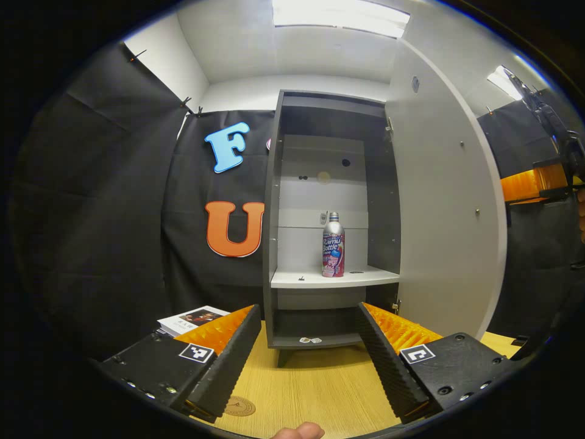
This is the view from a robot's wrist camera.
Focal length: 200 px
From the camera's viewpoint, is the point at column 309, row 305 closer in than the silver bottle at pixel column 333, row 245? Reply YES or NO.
NO
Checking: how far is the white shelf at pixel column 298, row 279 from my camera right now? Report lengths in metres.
0.457 m
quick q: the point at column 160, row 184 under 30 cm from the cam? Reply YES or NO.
NO
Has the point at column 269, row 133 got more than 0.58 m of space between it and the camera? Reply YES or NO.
YES
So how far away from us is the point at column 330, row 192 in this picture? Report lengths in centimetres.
73.1 cm
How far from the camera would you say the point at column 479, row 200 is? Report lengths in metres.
0.199 m
